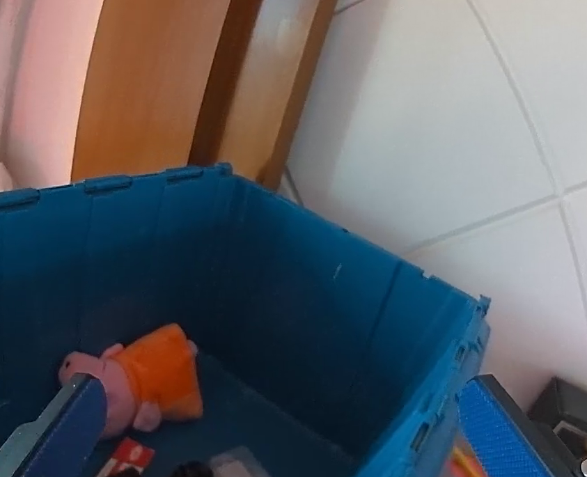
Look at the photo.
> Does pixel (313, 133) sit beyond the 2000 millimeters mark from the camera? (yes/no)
no
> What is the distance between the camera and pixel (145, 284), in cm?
52.8 centimeters
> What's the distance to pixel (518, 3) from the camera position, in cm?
50.9 centimeters
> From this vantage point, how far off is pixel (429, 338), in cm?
47.8 centimeters
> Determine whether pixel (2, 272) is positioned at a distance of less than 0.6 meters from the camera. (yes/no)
yes
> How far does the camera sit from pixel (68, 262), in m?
0.426 meters
